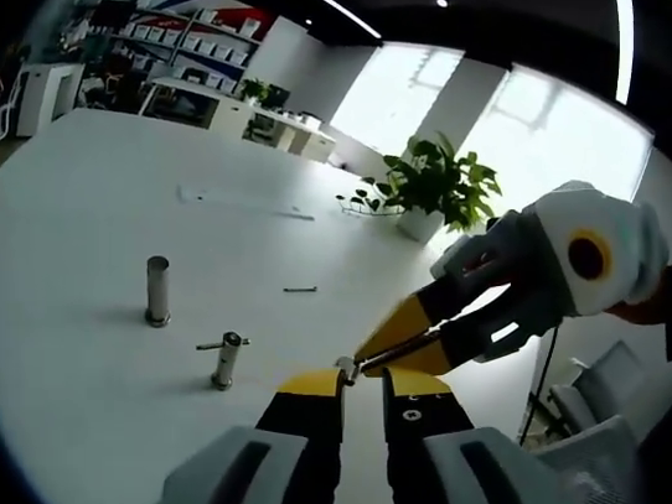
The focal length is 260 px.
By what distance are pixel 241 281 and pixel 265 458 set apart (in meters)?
0.27

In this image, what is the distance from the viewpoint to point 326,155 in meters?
3.36

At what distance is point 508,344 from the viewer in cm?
12.3

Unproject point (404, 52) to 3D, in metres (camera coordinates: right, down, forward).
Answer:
(1.023, -3.217, 3.219)

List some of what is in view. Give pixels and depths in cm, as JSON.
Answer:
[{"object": "loose cotter pin", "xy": [301, 290], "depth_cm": 34.7}]

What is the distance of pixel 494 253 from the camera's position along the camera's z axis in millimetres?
132

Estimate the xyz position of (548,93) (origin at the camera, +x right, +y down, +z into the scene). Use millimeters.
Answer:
(2170, -1693, 1677)

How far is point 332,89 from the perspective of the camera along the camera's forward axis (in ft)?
13.93

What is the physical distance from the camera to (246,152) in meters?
0.77

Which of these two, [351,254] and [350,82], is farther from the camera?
[350,82]

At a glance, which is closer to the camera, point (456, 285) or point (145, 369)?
point (456, 285)

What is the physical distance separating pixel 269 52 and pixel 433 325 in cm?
566.9

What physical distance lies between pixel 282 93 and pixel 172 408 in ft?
12.94

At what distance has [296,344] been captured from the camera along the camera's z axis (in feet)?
0.86

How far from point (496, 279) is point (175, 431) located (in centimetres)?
23.8

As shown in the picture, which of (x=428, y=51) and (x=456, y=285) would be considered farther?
(x=428, y=51)

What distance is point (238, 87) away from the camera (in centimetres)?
403.2

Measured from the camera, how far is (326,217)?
0.62m
